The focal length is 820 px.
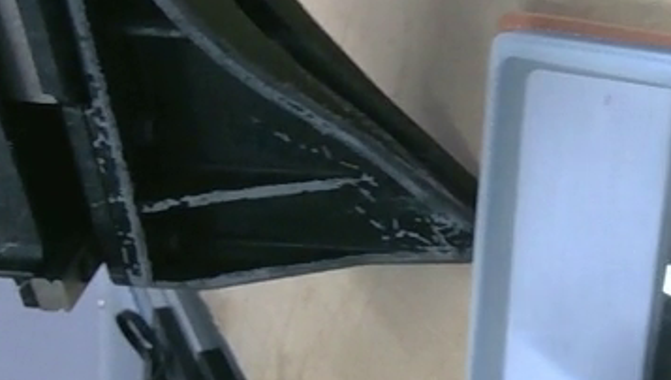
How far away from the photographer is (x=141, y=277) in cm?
20.1

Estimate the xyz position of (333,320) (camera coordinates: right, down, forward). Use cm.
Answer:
(0.0, 5.0, 31.4)

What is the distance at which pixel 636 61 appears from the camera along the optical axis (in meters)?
0.138

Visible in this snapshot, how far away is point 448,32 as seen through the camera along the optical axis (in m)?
0.226

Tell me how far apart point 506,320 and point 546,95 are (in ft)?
0.163

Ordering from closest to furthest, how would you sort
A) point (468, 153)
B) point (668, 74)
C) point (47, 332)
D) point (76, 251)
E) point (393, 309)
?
point (668, 74), point (76, 251), point (468, 153), point (393, 309), point (47, 332)

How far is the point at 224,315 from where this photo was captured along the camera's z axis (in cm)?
44.9

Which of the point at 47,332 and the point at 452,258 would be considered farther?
the point at 47,332

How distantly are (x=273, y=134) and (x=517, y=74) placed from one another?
0.059m

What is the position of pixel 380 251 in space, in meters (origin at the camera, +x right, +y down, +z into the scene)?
(0.012, 0.015, 0.205)

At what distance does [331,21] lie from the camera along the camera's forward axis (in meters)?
0.295

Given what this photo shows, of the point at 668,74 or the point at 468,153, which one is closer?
the point at 668,74

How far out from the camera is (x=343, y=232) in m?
0.204

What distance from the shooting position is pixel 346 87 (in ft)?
0.641

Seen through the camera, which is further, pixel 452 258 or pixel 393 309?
pixel 393 309

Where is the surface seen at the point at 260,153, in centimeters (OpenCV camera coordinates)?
(-1.6, -0.8, 19.5)

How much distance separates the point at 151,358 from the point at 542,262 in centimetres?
41.4

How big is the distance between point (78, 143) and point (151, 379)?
370 millimetres

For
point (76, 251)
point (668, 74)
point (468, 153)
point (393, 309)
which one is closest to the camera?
point (668, 74)

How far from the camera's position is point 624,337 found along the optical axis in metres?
0.144

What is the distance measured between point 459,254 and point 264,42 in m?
0.068

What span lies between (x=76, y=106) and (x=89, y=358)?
25.98 inches

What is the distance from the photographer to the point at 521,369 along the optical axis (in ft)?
0.555
